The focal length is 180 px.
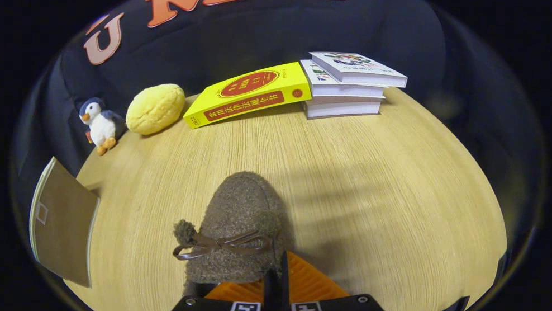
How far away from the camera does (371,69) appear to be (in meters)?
0.296

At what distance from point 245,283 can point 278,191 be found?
0.472 ft

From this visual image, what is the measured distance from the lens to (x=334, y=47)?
0.474 meters

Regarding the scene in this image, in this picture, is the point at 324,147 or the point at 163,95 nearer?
the point at 324,147

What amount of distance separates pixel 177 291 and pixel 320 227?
0.646 ft

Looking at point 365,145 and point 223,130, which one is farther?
point 223,130

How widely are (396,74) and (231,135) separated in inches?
14.26

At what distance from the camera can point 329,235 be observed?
6.87 inches

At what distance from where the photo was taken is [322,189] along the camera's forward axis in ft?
0.711

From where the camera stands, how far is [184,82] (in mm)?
566

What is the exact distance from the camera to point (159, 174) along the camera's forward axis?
28.6 cm

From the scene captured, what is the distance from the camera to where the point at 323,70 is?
1.139 feet

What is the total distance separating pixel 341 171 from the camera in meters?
0.232

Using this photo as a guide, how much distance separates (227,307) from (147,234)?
0.752 ft

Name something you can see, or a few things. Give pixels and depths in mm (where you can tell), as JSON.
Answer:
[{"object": "yellow book", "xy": [250, 94], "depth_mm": 315}, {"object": "brown storage box", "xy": [63, 229]}, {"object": "wooden table", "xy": [373, 195], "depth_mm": 199}, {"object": "brown fuzzy shoe", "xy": [242, 211]}, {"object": "small penguin toy", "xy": [100, 123]}]

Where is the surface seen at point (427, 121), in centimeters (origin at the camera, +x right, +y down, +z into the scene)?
(33.7, -10.4, 30.2)

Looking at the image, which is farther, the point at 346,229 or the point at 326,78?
the point at 326,78

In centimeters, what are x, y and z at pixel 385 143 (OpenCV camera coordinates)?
(17.6, -2.8, 26.0)
